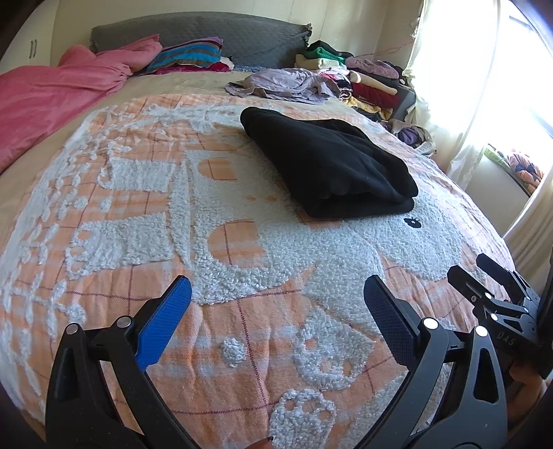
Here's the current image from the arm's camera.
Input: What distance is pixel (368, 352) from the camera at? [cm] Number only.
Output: 12
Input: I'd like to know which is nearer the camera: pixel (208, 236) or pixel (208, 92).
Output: pixel (208, 236)
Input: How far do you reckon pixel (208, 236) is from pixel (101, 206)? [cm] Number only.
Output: 13
